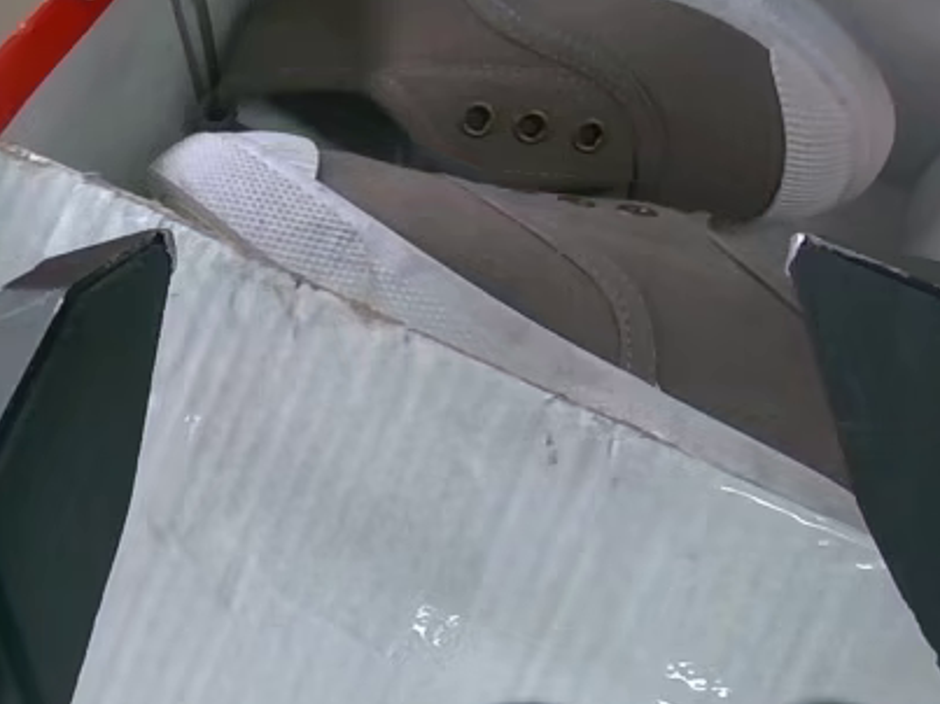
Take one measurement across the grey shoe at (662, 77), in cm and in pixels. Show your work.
True size ≈ 14.4 cm
Edge pixels: (248, 18), (892, 111)
Size in pixels = √((892 − 248)² + (111 − 18)²) = 651 px
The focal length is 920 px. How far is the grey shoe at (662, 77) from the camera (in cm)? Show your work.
Distance = focal length × true size ÷ size in pixels = 920 × 14.4 ÷ 651 = 20.4 cm
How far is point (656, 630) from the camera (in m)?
0.13
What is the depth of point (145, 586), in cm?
13.5
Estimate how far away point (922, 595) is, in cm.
7.8
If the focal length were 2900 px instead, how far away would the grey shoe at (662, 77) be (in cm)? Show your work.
Distance = focal length × true size ÷ size in pixels = 2900 × 14.4 ÷ 651 = 64.1 cm
